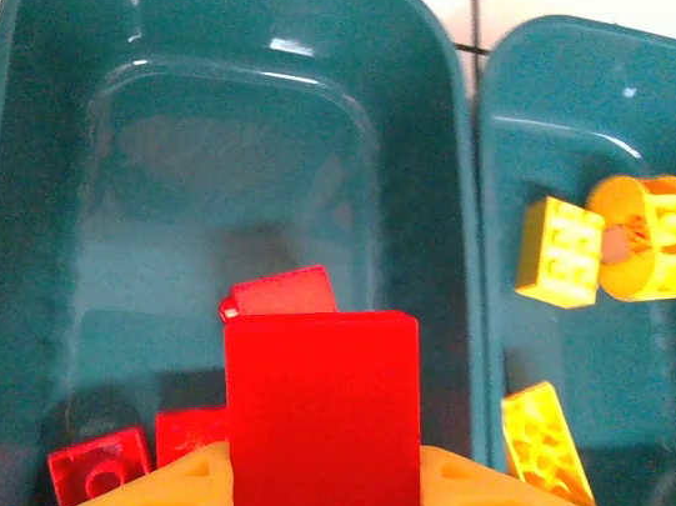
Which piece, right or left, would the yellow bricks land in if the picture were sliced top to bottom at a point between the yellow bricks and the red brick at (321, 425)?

right

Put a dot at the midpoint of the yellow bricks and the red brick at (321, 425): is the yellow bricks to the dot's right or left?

right

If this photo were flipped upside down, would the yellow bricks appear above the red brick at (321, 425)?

no

